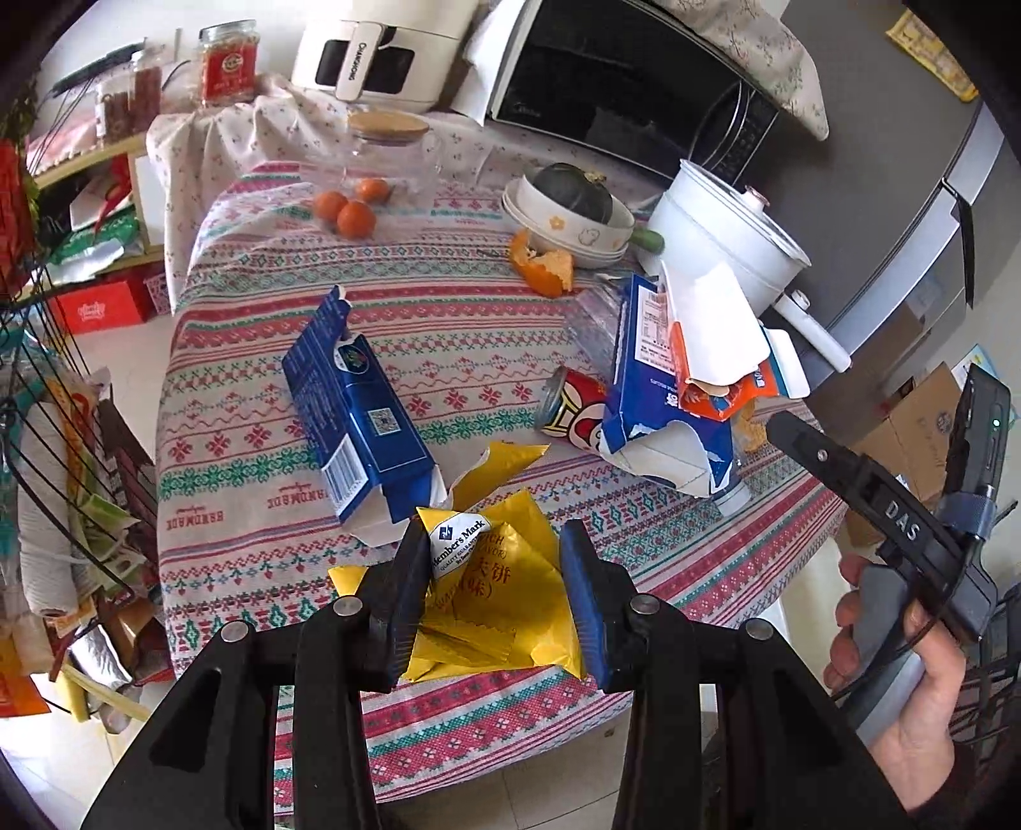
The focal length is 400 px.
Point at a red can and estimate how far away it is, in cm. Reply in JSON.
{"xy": [572, 407], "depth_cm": 25.9}
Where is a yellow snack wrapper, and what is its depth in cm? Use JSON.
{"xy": [498, 612], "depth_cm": 9.9}
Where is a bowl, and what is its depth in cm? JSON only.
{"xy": [565, 226], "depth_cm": 38.8}
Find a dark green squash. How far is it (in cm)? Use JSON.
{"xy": [579, 191], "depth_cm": 37.0}
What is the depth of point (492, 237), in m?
0.435
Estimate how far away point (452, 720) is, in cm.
16.8
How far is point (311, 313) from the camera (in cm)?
28.5
